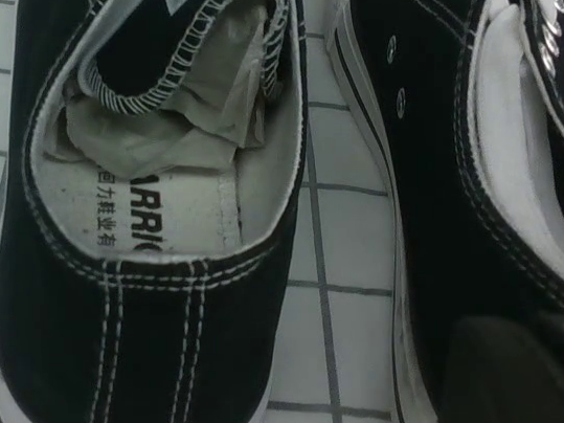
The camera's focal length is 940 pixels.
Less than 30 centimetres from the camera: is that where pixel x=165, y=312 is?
yes
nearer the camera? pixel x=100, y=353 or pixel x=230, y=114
pixel x=100, y=353
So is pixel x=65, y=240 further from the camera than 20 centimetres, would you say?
no
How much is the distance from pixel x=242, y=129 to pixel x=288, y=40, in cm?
3.0
